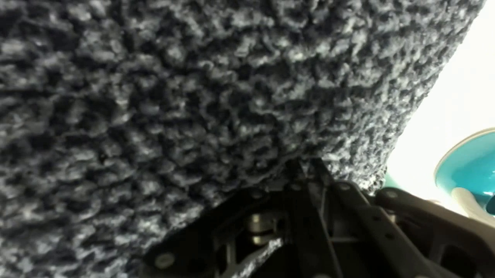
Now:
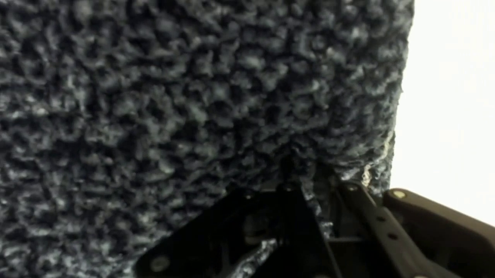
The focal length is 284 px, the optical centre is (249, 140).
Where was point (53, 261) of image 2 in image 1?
out of view
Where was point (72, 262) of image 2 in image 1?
out of view
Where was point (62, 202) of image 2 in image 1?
out of view
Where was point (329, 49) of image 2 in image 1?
out of view
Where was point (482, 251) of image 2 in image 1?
on the gripper
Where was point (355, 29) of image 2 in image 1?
out of view
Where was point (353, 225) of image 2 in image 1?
on the gripper
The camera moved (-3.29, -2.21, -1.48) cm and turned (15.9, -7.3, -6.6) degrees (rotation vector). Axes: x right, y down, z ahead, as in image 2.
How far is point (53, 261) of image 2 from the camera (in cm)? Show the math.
In image 1: out of view, so can't triangulate
Depth by eye ≈ 15.9 cm
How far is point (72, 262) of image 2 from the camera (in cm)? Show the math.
In image 1: out of view, so can't triangulate
Depth by eye ≈ 15.9 cm
